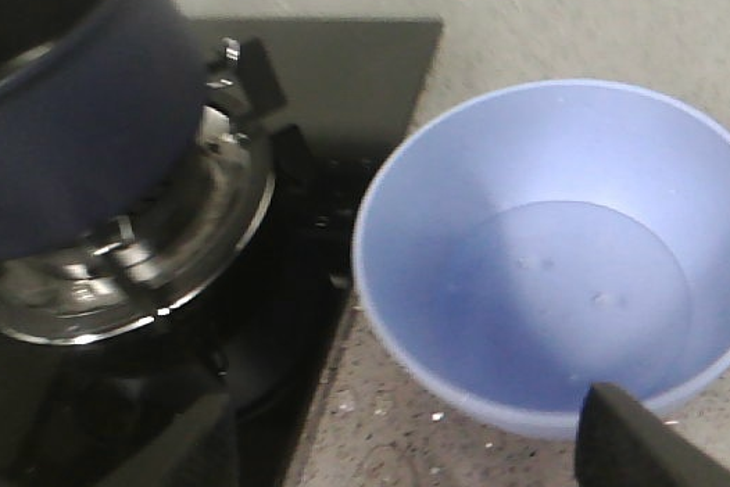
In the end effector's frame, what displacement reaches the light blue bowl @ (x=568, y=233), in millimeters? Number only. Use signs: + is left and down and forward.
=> -74, 30, 195
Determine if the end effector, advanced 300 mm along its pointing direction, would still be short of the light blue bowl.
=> No
